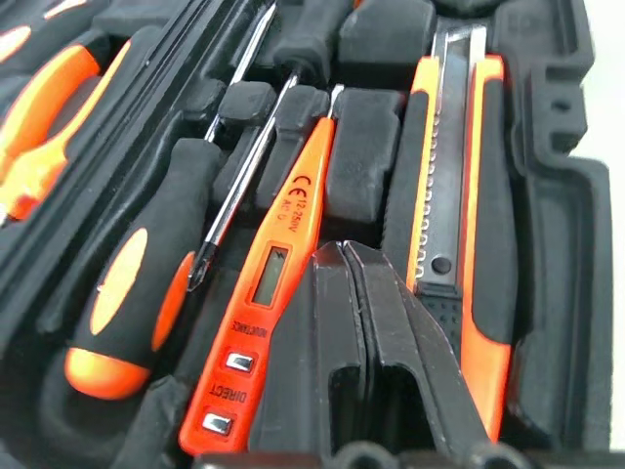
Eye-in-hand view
Question: What's the 3D distance the spot at (150,421) to the orange-black utility knife seen at (460,194)?
[a] 6.9 centimeters [b] 9.7 centimeters [c] 5.0 centimeters [d] 13.6 centimeters
Answer: b

Question: Along the viewing direction, how far away is the orange-black utility knife seen at (460,194)?
[a] 10.9 centimeters [b] 23.5 centimeters
Answer: a

Question: Report the depth value at the spot at (249,402).
[a] 8.4 centimeters [b] 3.2 centimeters [c] 5.2 centimeters [d] 13.8 centimeters
Answer: a

Question: Next: the spot at (171,206) or the spot at (150,421), which is closer to the camera?
[a] the spot at (150,421) [b] the spot at (171,206)
Answer: a

Question: How far do you reckon the spot at (508,235) is from the small all-orange screwdriver seen at (270,294)?
[a] 1.2 centimeters [b] 2.1 centimeters [c] 3.6 centimeters [d] 6.2 centimeters
Answer: d

Question: How far is the small all-orange screwdriver seen at (270,294) from me, looking through this camera?
[a] 9.7 centimeters [b] 4.7 centimeters
Answer: a

Question: quick q: the spot at (395,131) under 5.9 centimeters from the cam?
[a] No [b] Yes
Answer: a

Question: Depth of the spot at (508,235) from the viewer?
[a] 14.7 centimeters [b] 9.7 centimeters [c] 6.4 centimeters [d] 22.2 centimeters
Answer: b

